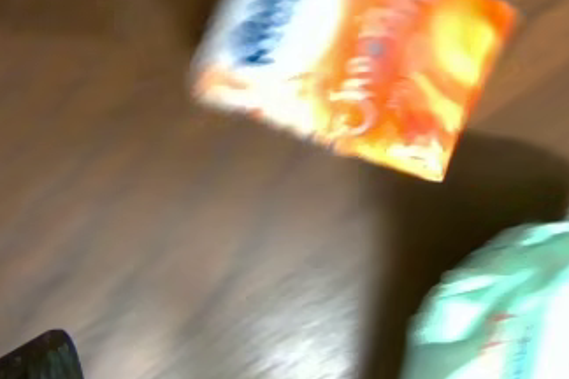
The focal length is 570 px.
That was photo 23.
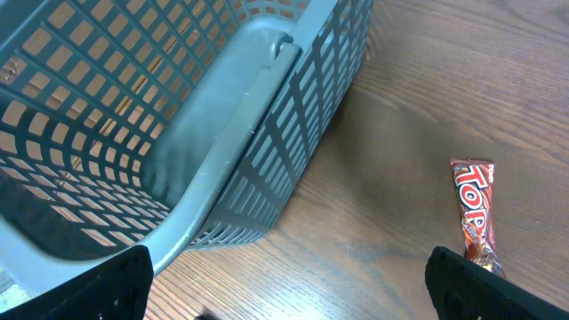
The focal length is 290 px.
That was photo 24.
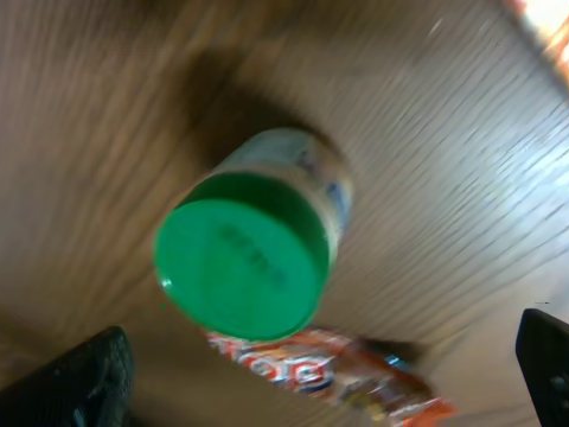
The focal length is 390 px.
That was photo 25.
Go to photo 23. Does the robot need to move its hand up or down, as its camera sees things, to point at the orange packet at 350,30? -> Up
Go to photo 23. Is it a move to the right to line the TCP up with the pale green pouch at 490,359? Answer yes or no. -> Yes
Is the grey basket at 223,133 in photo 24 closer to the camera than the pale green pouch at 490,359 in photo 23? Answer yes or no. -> Yes
